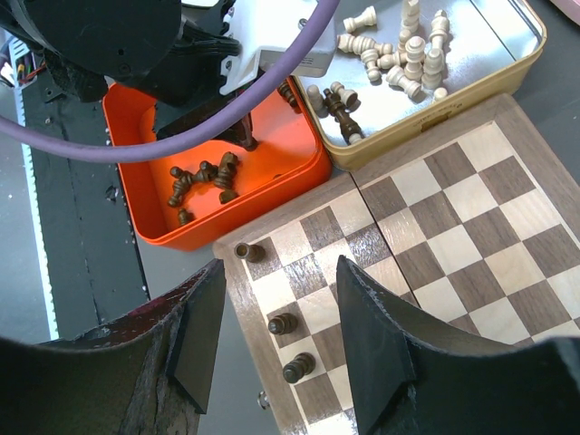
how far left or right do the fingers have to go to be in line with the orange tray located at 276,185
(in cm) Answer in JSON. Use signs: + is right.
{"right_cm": -0.7}
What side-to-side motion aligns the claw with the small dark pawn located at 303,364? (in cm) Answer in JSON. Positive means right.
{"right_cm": 1.4}
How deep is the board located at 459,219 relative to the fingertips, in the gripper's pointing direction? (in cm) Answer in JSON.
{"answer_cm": 9.8}
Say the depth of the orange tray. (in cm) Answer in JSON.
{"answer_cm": 29.7}
